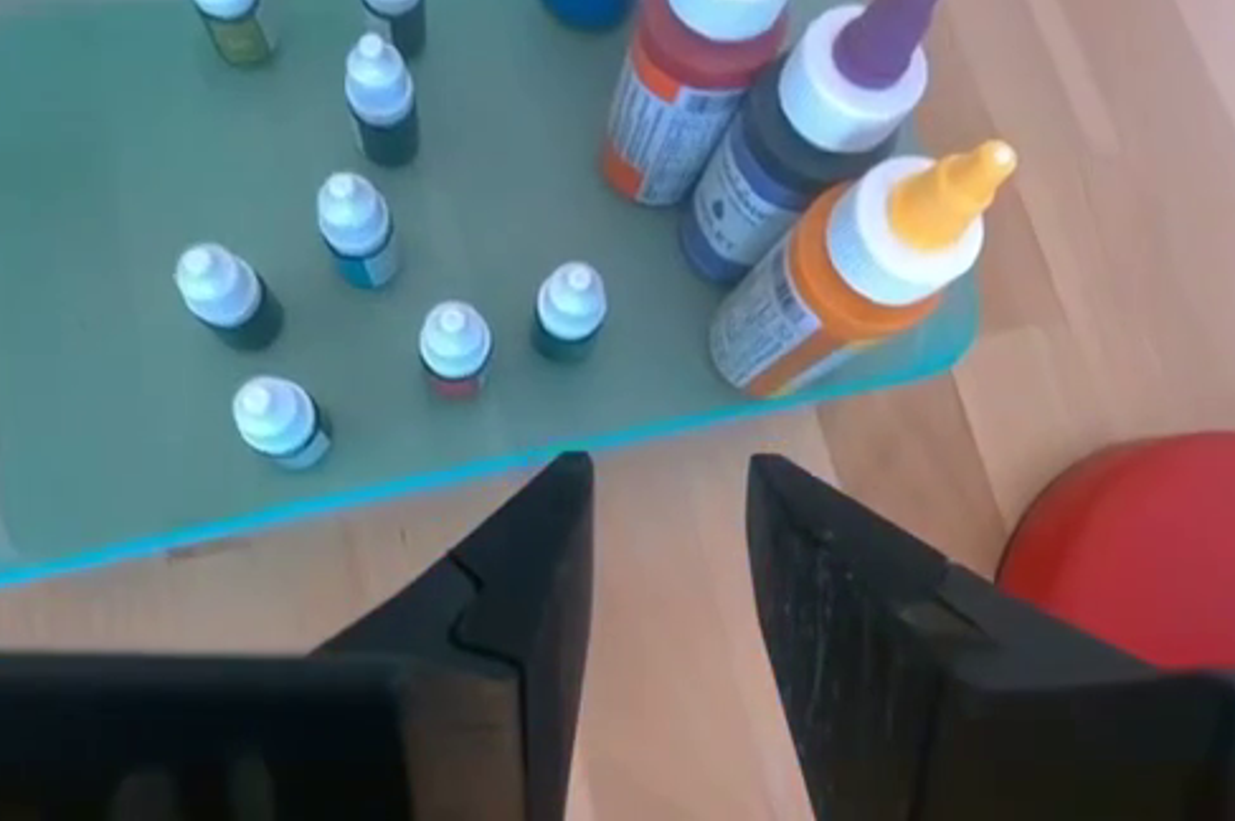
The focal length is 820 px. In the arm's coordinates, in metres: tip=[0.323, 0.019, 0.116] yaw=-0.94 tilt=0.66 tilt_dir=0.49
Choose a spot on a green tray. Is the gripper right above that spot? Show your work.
Green tray: pixel (82, 125)
Where the gripper would land: (573, 561)
Gap right in the picture ≈ -0.149 m
Gap up in the picture ≈ 0.124 m
Picture right, in the arm's axes = (cos(yaw), sin(yaw)) = (cos(-0.94), sin(-0.94)) = (0.590, -0.808)
Picture up, in the arm's axes = (-sin(yaw), cos(yaw)) = (0.808, 0.590)
Move = gap right · picture right + gap up · picture up = -0.149 · (0.590, -0.808) + 0.124 · (0.808, 0.590) = (0.012, 0.194) m
Target = tip + move = (0.323, 0.019) + (0.012, 0.194) = (0.335, 0.213) m
Length of the move = √(0.012² + 0.194²) = 0.194 m
Lined up (within 0.02 m)? 0.194 ≥ 0.02, so no
